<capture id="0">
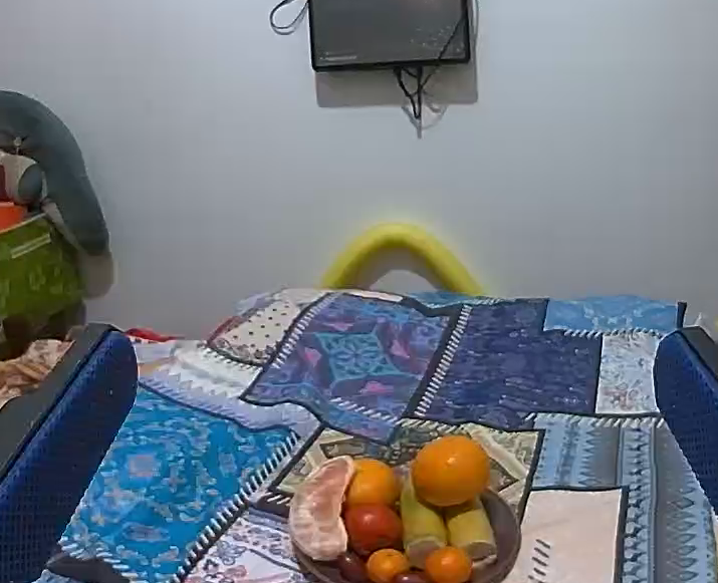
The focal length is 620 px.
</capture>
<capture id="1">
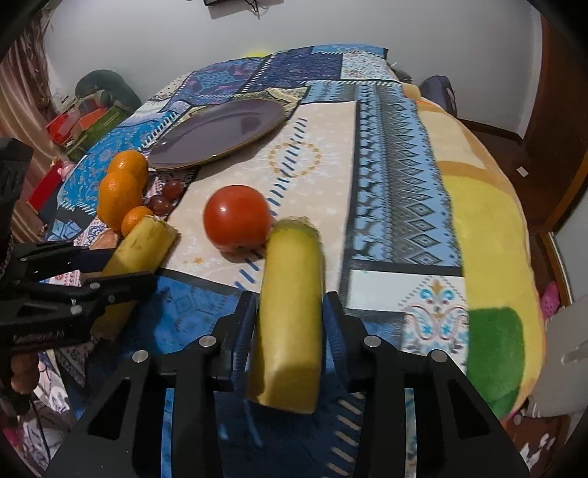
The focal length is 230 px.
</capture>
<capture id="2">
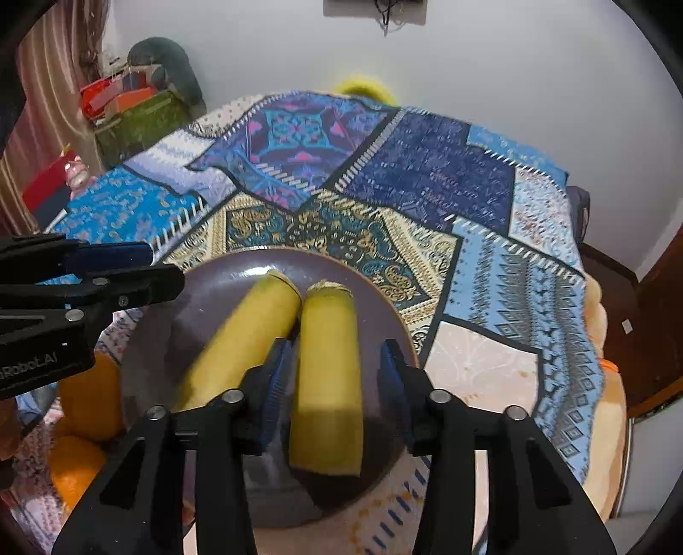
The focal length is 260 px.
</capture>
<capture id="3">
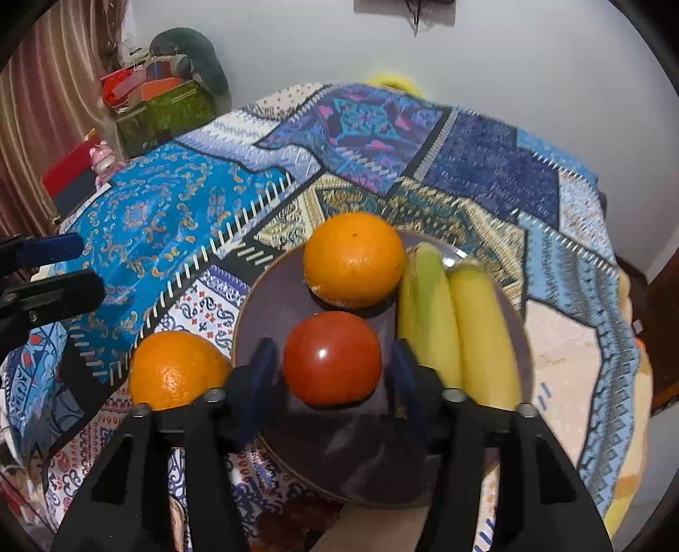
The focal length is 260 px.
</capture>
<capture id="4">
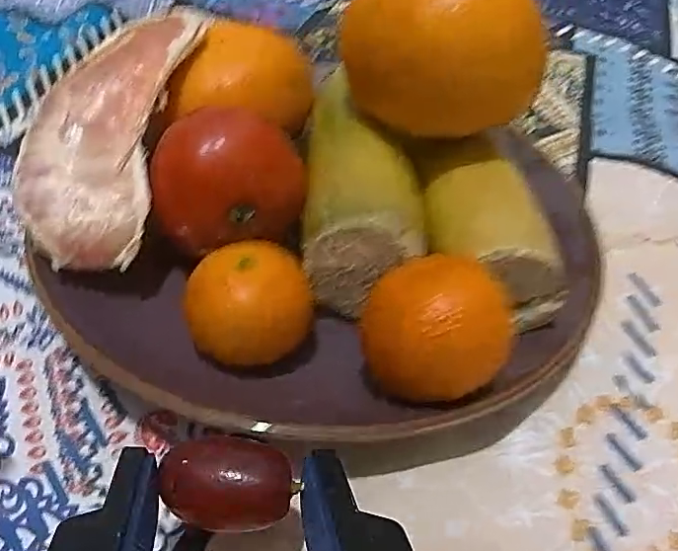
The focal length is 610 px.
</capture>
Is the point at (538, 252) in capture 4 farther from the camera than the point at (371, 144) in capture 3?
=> No.
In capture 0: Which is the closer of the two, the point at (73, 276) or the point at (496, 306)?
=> The point at (496, 306).
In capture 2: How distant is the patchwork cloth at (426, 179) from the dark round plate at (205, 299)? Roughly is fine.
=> 0.3 m.
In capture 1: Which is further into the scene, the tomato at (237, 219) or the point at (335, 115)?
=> The point at (335, 115).
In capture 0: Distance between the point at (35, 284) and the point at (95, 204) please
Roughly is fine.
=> 0.3 m.
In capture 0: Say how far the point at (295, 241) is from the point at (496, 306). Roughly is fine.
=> 0.9 m.
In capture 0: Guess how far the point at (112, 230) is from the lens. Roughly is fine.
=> 1.8 m.
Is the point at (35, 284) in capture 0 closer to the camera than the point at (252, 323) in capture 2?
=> No.
